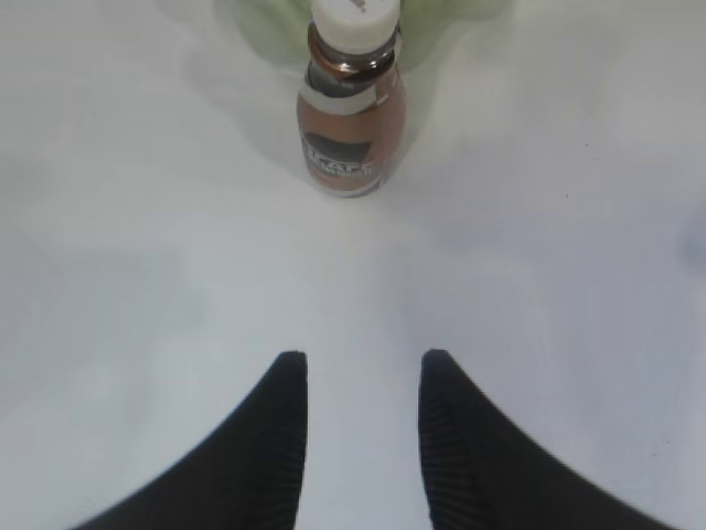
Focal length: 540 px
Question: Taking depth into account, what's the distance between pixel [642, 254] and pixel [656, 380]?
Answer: About 7.7 centimetres

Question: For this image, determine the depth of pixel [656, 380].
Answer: About 33.1 centimetres

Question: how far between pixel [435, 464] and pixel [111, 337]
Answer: About 28.1 centimetres

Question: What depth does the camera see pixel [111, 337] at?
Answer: About 33.1 centimetres

